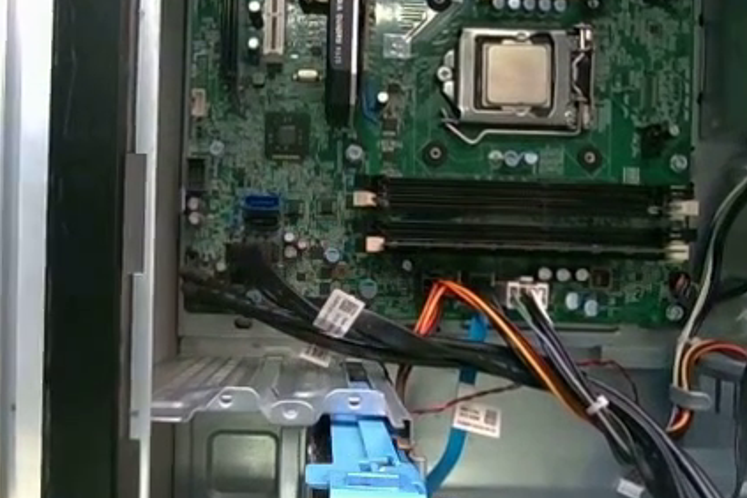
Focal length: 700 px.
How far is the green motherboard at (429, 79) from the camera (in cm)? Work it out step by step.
Physical span ≈ 24.4 cm
Opposite edges: (189, 74), (694, 86)
Apparent span = √((694 - 189)² + (86 - 74)²) = 505 px
Distance = focal length · physical span / apparent span = 700 · 24.4 / 505 = 33.8 cm
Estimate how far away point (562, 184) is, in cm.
32.9
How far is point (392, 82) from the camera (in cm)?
33.6
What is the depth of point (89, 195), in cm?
17.9
